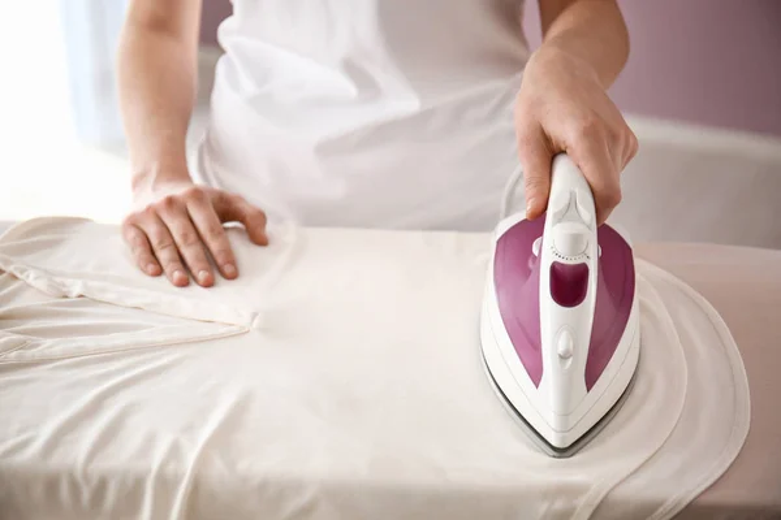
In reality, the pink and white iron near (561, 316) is 11.9 centimeters wide.
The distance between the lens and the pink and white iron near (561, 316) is 90.8 centimeters.
